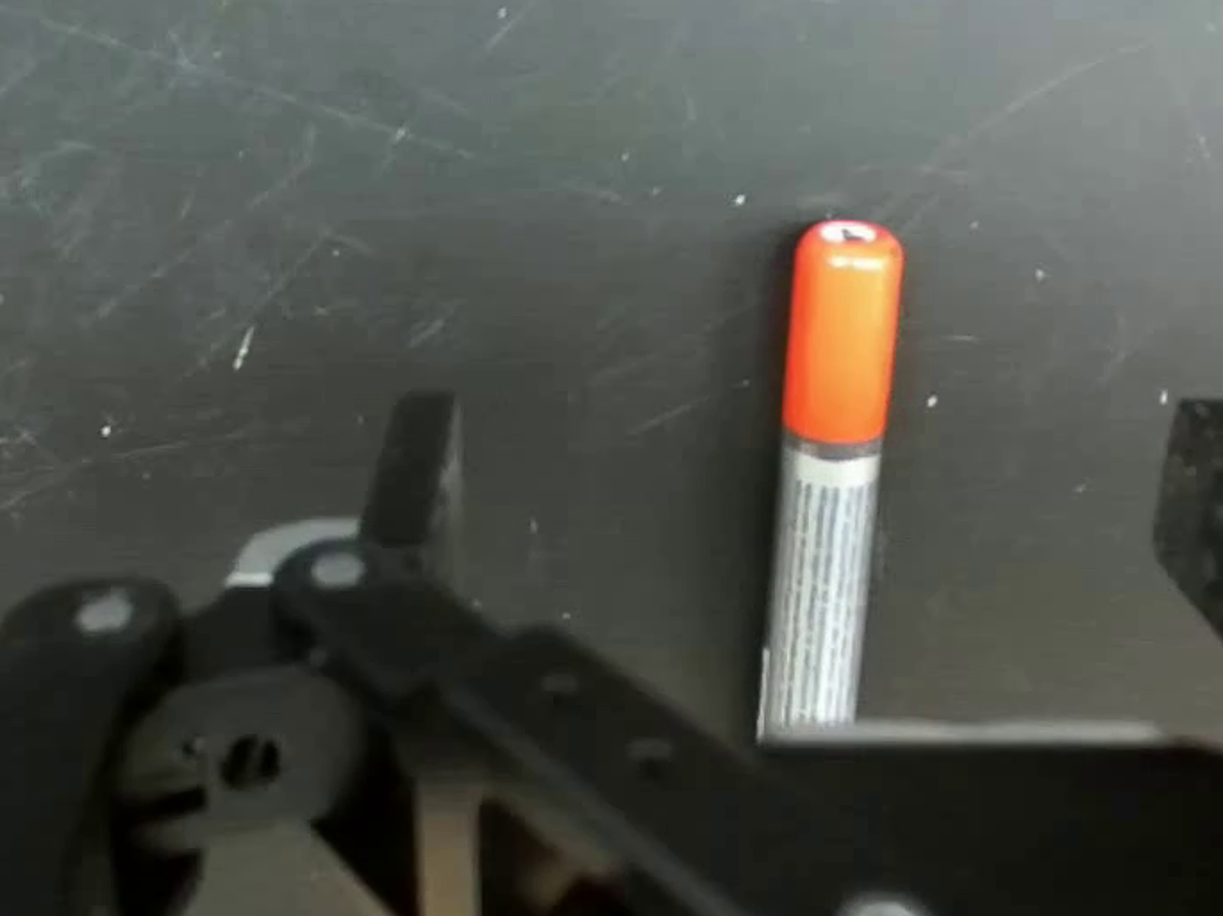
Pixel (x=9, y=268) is 0.0 inches above the work surface.
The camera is 8.5 inches above the work surface.
